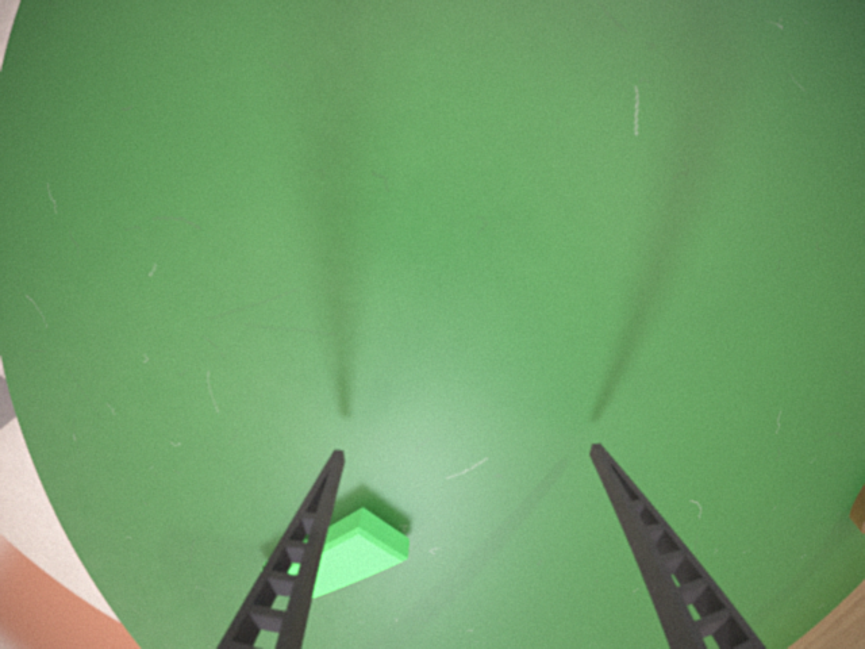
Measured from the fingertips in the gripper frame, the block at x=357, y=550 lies 3.6 cm left, 4.1 cm down and 0.3 cm back.
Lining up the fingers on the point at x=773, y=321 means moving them 10.0 cm right and 3.8 cm up.
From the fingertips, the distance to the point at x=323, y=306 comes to 5.6 cm.
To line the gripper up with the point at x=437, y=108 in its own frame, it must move 8.7 cm up.
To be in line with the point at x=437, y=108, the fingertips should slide 0.9 cm left.
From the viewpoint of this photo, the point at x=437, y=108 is 7.9 cm away.
